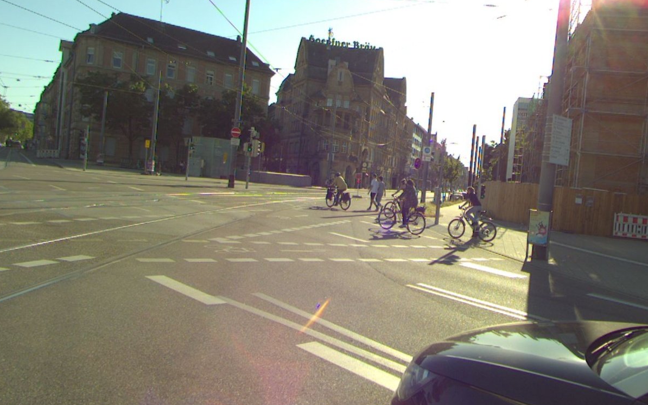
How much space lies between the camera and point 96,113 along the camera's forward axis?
216 feet

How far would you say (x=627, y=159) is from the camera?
2573cm

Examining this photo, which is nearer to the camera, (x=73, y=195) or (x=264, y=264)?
(x=264, y=264)

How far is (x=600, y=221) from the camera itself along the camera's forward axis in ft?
74.7

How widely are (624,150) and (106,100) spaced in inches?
2235

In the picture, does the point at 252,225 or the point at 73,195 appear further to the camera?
the point at 73,195

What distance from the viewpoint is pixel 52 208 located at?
1457 centimetres

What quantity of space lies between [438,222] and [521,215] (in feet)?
18.8

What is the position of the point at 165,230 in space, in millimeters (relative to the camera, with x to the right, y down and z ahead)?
(-3294, 560, 11868)

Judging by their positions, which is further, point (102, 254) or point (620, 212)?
point (620, 212)

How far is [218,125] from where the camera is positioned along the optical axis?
228ft

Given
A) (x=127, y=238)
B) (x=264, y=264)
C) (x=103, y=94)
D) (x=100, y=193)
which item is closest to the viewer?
(x=264, y=264)

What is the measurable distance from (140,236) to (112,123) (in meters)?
60.9

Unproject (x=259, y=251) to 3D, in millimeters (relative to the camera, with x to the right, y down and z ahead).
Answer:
(-1166, 888, 10311)

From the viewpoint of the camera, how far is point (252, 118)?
232 feet

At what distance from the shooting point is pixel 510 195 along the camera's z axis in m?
27.0

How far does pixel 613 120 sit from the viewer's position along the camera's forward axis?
2594 cm

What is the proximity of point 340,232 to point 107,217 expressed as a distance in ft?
19.7

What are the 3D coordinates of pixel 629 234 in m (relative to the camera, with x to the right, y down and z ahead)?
(13.27, 1.35, 21.78)

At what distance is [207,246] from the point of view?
10.2 metres

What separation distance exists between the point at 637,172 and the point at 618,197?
4461 millimetres

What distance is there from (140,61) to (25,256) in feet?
236

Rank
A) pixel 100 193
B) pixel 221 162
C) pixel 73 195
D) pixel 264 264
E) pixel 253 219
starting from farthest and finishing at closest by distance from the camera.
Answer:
pixel 221 162
pixel 100 193
pixel 73 195
pixel 253 219
pixel 264 264
